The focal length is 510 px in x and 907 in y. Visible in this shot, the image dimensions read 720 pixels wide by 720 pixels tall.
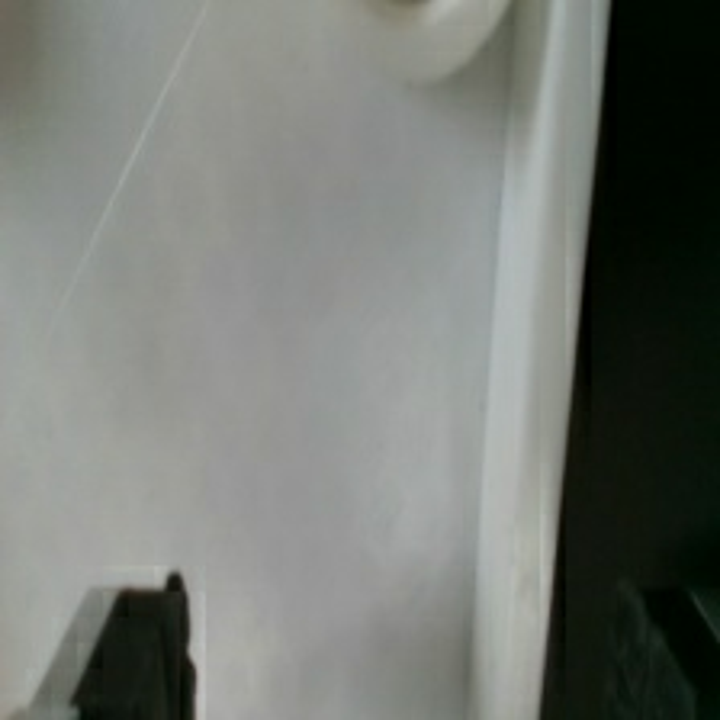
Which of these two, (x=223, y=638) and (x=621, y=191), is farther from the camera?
(x=223, y=638)

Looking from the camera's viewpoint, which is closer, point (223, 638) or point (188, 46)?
point (188, 46)

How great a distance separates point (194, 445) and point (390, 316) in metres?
0.047

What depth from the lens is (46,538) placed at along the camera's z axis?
0.391 feet

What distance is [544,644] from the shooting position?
0.390ft

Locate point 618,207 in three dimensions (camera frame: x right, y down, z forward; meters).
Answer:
(0.050, -0.016, 0.101)

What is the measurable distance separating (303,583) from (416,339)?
0.042 metres

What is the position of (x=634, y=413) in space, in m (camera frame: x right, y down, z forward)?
(0.057, 0.007, 0.108)

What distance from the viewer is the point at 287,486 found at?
11.4 cm

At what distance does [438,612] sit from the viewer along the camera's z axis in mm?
119

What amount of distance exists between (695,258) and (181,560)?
11.7 centimetres

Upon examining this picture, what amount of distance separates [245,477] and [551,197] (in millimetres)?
73

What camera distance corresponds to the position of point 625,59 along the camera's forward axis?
9.6 centimetres

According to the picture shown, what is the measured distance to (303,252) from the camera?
0.105 metres

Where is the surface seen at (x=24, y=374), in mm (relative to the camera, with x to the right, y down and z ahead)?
(-75, 3, 112)

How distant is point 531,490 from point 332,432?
45 mm

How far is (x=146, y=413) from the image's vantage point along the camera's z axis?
11.2 cm

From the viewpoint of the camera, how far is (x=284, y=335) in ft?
0.354

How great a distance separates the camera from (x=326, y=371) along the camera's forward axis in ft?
0.358

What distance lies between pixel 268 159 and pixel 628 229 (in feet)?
0.237
